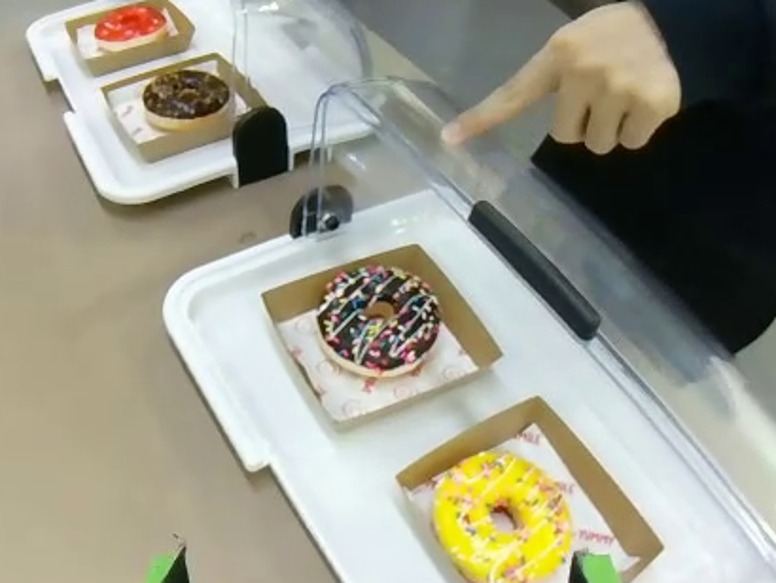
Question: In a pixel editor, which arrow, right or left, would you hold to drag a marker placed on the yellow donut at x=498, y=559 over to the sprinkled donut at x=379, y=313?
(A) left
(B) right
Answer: (A) left

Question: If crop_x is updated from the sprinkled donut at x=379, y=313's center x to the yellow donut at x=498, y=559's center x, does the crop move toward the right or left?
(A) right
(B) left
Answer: (A) right

